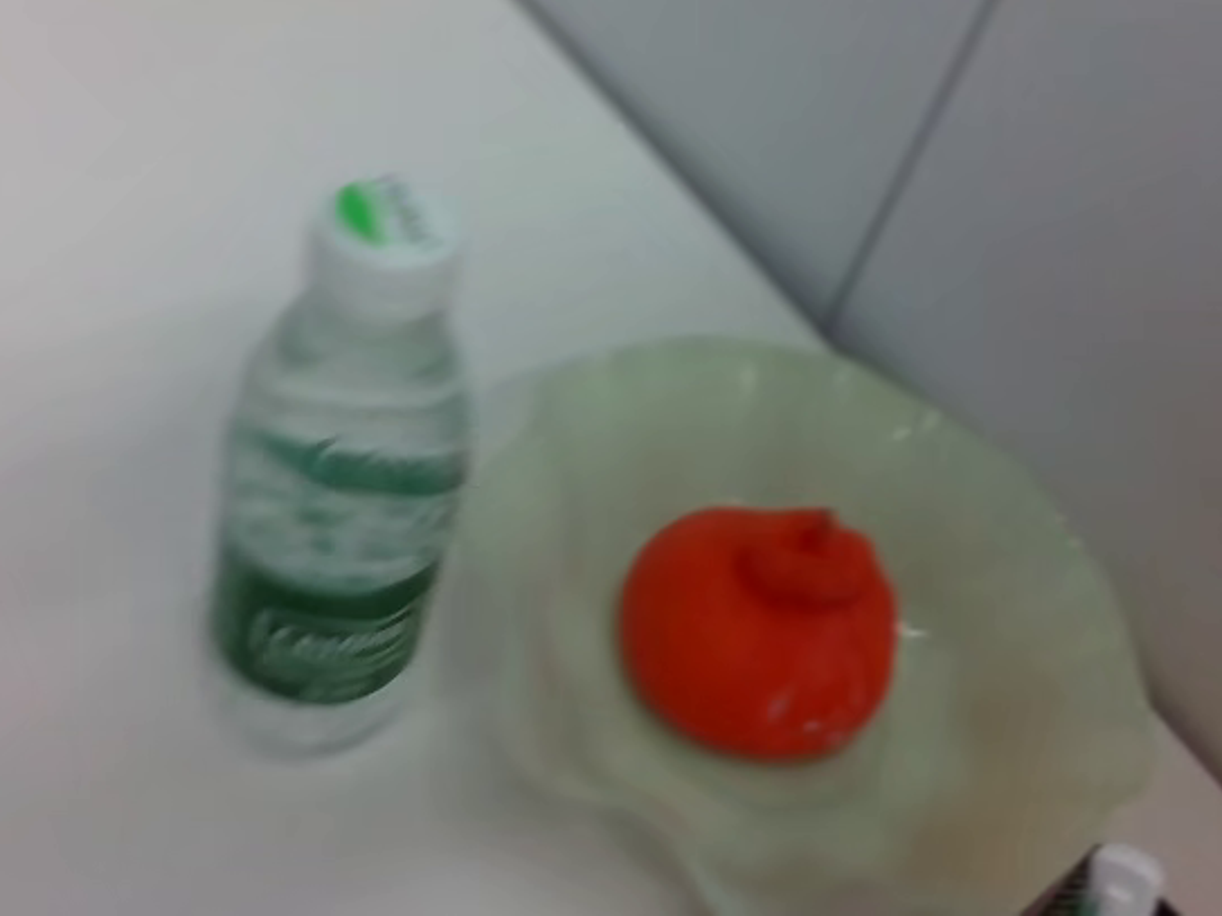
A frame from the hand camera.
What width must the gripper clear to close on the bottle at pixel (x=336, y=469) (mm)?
About 57 mm.
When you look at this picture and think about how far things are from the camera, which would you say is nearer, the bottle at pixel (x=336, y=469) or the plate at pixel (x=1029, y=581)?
The bottle.
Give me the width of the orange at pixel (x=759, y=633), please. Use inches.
About 3.4 in.
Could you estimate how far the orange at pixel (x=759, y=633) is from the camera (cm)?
About 40.4 cm.
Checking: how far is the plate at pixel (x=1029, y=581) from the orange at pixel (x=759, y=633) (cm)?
About 11.2 cm.
